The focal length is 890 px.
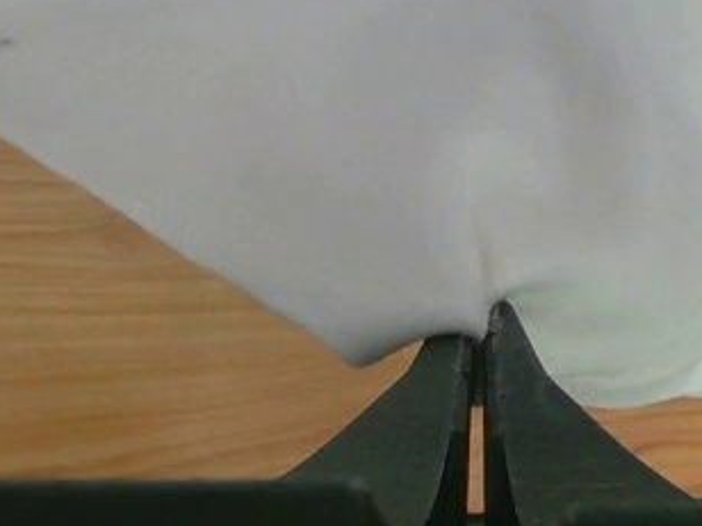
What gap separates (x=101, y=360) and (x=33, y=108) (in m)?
0.06

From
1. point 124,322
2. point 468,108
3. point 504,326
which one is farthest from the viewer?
point 124,322

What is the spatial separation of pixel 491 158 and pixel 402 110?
22 millimetres

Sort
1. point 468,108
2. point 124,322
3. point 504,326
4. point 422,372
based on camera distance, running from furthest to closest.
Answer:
1. point 124,322
2. point 468,108
3. point 504,326
4. point 422,372

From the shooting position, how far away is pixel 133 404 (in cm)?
22.5

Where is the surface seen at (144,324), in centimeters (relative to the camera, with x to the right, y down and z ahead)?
(-4.7, 1.4, 21.7)

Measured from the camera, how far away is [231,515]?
0.04 meters

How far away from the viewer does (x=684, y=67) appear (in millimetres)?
186

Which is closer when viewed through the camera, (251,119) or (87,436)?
(251,119)

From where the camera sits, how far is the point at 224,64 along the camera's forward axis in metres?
0.19

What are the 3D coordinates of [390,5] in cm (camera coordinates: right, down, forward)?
(0.8, -5.4, 18.3)

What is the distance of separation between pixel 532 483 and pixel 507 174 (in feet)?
0.40

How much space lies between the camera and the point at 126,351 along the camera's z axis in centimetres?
21.9

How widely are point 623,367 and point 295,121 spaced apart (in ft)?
0.32

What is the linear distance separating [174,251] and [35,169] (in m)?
0.03

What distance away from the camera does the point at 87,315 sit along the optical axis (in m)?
0.22

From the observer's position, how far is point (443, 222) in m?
0.19

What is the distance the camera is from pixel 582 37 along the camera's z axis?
18.4 centimetres

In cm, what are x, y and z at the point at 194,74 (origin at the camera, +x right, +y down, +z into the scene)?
(-3.2, -3.9, 18.8)

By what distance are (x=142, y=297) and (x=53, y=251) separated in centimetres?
2.2

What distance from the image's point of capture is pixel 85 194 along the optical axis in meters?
0.20

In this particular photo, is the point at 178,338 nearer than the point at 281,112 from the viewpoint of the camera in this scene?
No

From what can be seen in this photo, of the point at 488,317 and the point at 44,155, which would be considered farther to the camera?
the point at 44,155
